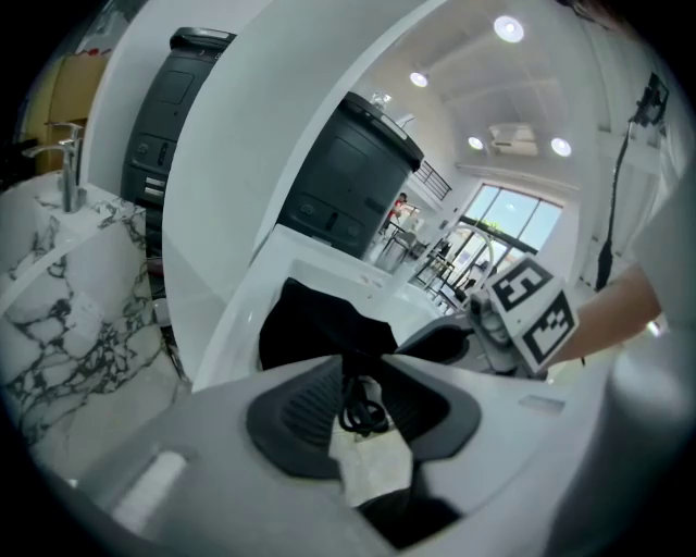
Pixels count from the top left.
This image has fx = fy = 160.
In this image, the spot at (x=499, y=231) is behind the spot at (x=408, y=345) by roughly 392 cm.
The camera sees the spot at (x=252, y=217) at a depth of 26 cm.
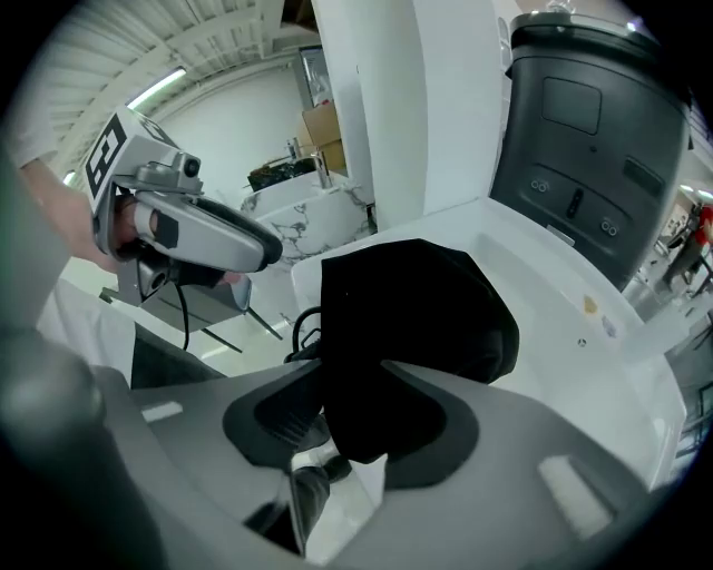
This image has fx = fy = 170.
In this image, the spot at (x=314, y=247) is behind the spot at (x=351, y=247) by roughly 28 cm.
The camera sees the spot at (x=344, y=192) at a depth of 48 cm.
